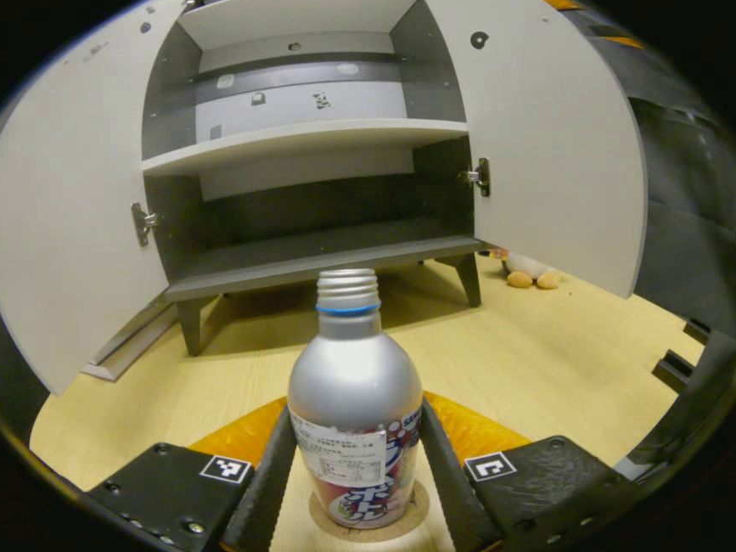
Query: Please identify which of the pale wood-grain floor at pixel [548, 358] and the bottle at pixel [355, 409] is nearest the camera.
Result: the bottle
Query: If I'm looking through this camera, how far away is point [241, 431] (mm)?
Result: 93 millimeters
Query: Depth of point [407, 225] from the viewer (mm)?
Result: 461 millimeters
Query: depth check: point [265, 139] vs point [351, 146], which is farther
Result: point [351, 146]
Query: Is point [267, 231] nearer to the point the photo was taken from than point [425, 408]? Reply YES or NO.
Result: NO
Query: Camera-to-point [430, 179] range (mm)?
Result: 465 millimeters
